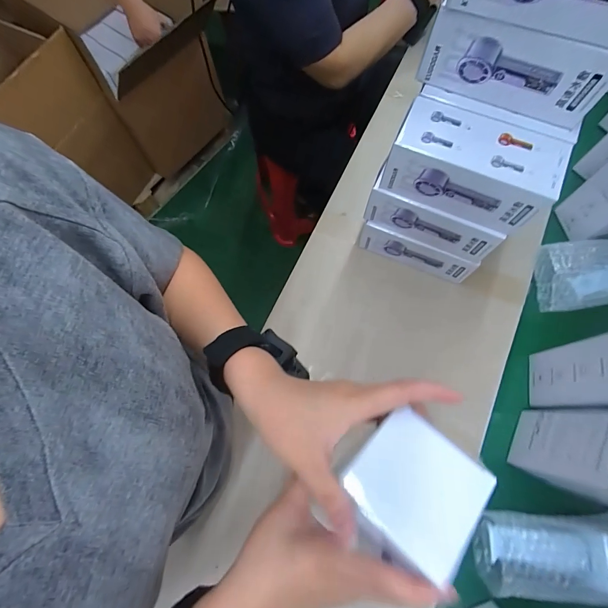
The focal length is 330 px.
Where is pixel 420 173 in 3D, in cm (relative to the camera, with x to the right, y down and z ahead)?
(12.3, -13.8, 35.3)

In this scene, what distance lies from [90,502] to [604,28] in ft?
1.545

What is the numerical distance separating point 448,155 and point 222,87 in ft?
2.982

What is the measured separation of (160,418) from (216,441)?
0.193 metres

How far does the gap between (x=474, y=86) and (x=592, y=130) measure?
492 millimetres

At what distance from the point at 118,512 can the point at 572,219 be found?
2.147ft

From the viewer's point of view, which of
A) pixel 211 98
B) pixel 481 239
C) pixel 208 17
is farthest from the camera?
pixel 211 98

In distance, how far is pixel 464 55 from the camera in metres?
0.314

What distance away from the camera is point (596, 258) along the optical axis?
1.558 ft

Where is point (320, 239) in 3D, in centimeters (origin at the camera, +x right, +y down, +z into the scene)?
(2.8, -10.5, 54.4)

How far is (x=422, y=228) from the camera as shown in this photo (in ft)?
1.412

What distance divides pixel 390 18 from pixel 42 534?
83.7 cm

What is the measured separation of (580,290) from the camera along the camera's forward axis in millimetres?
478

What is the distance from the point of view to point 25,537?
14.7 centimetres

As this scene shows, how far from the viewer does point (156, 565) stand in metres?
0.200

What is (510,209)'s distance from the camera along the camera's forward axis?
0.342 m

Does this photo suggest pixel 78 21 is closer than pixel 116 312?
No

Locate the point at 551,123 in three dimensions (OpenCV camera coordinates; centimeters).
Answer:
(24.4, -17.9, 33.0)

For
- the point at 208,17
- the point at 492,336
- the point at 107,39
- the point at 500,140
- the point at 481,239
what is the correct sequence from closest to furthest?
the point at 500,140 → the point at 481,239 → the point at 492,336 → the point at 208,17 → the point at 107,39

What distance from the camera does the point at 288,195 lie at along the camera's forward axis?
1320 millimetres

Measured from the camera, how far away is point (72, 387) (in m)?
0.160

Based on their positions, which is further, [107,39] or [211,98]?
[107,39]

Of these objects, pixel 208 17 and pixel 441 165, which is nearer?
pixel 441 165
